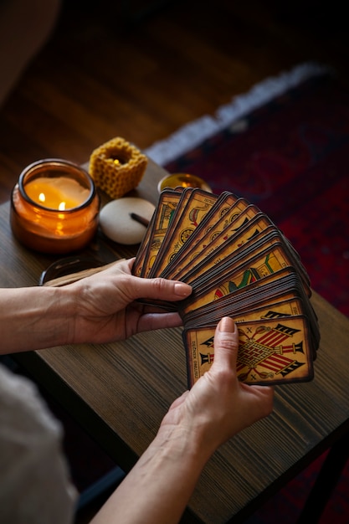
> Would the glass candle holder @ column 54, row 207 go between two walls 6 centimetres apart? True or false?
False
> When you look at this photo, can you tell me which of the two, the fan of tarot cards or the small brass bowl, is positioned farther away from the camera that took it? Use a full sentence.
Between the fan of tarot cards and the small brass bowl, the greater distance from the camera belongs to the small brass bowl.
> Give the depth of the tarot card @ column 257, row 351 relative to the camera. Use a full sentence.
Measured from the camera, the tarot card @ column 257, row 351 is 93.6 centimetres away.
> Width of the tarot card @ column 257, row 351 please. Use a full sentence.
To grasp the tarot card @ column 257, row 351, the gripper must open about 5.5 centimetres.
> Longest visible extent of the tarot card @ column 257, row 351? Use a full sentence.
The maximum extent of the tarot card @ column 257, row 351 is roughly 11.2 centimetres.
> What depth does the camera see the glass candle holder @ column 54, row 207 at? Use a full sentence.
From where the picture was taken, the glass candle holder @ column 54, row 207 is about 108.9 centimetres away.
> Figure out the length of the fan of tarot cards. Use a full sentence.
Based on the photo, the length of the fan of tarot cards is estimated at 21.8 centimetres.
